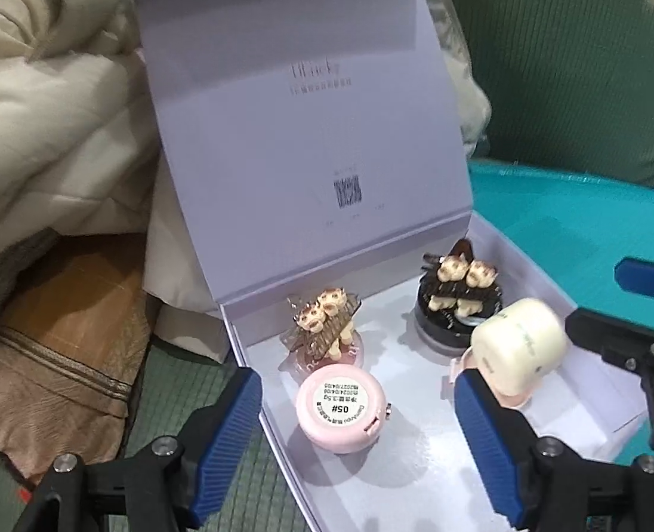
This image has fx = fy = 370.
Operator: Straight-line distance, pixel (x=178, y=266) to pixel (x=400, y=367) (millimeters)? Just the number.
Robot: 176
Operator: What's farther from the viewpoint: pixel (x=395, y=271) or pixel (x=410, y=97)?
Robot: pixel (x=395, y=271)
Operator: Camera distance of pixel (x=209, y=34) (millimeters)? Just the number.
Robot: 199
Operator: Now find how far pixel (x=395, y=271) is from pixel (x=410, y=97). Measure in millimeters. Just the number.
Robot: 142
Operator: At what distance from the camera does pixel (x=178, y=266) appear (millimeters)? Just the number.
Robot: 243
